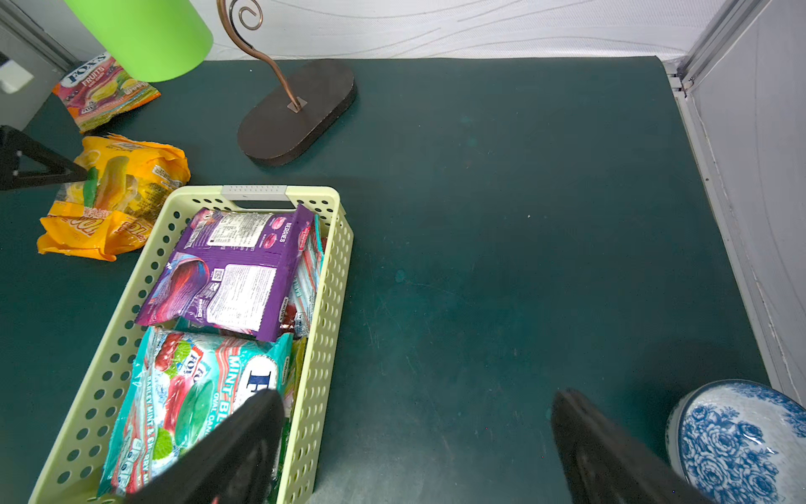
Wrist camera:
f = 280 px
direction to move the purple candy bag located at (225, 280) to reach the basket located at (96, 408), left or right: left
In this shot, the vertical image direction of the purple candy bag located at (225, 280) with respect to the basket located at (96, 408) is up.
